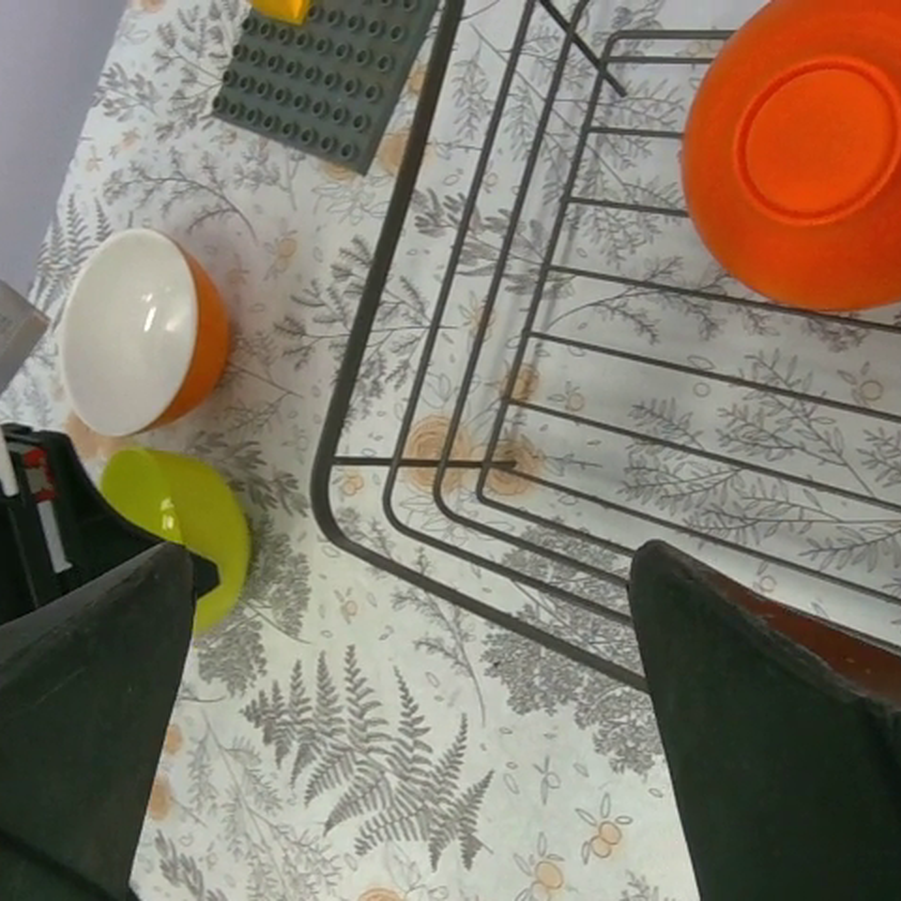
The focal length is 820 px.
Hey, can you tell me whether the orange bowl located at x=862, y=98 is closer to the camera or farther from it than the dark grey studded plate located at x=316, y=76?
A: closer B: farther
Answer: A
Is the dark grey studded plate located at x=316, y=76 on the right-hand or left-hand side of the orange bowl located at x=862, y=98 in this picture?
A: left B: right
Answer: A
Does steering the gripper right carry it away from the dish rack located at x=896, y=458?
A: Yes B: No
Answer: B
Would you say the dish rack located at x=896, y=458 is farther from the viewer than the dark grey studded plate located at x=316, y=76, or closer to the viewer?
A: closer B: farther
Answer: A
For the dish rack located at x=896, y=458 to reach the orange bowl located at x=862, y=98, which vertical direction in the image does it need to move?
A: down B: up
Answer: B
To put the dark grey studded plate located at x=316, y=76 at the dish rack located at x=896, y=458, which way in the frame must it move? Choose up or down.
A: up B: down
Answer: B
